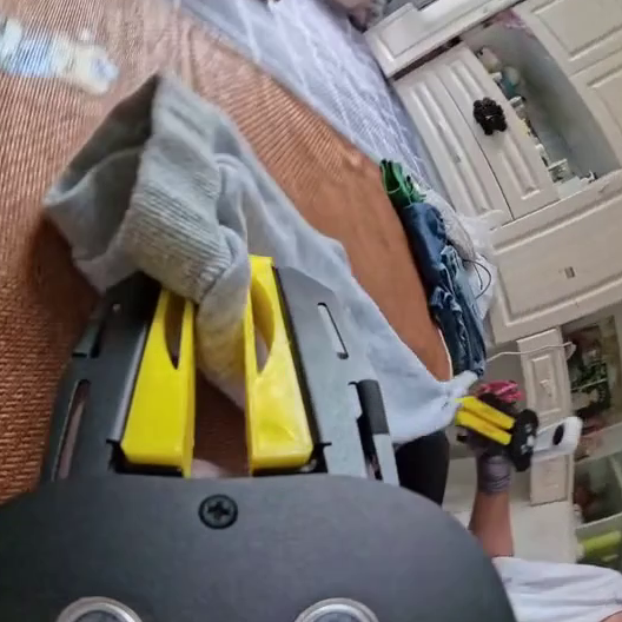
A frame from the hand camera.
how far away is the spot at pixel (454, 10) from the camera in this shot 5.3 ft.
does the spot at pixel (28, 186) sit closer to the lens than the spot at pixel (395, 143) does
(Y/N) Y.
Where along the depth axis is the spot at pixel (483, 39), counting from the camera? 5.6 ft.
I'd like to know the distance between the spot at pixel (28, 186) and the spot at pixel (424, 7). 9.1 ft.
For this image, determine the depth of the spot at pixel (424, 7). 5.6 ft.
How far is the spot at pixel (376, 124) from me, looking through this camera? 4.6 ft.
